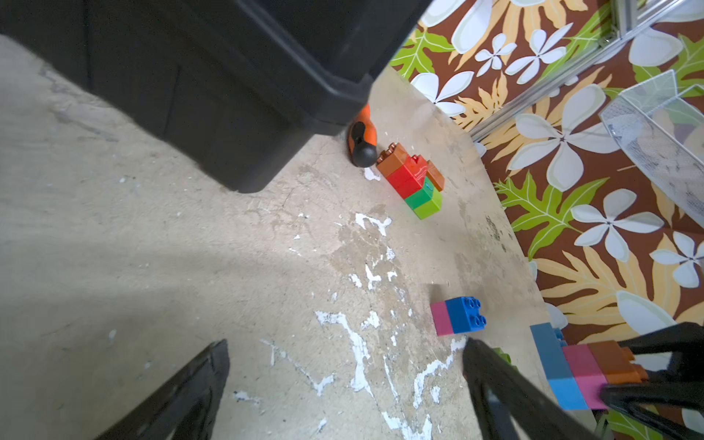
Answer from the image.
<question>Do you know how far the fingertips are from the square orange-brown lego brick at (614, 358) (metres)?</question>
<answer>0.243</answer>
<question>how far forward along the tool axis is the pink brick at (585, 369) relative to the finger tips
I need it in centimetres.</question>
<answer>6.5</answer>
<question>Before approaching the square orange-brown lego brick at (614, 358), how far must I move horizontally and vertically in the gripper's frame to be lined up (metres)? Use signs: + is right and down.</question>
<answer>0.213, 0.097</answer>
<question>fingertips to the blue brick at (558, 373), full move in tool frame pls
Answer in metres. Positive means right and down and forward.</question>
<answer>0.179, 0.120, 0.069</answer>
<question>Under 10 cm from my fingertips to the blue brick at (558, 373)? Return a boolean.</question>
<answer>False</answer>
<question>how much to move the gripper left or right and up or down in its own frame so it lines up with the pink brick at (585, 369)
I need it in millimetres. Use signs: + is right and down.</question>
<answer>194, 109</answer>
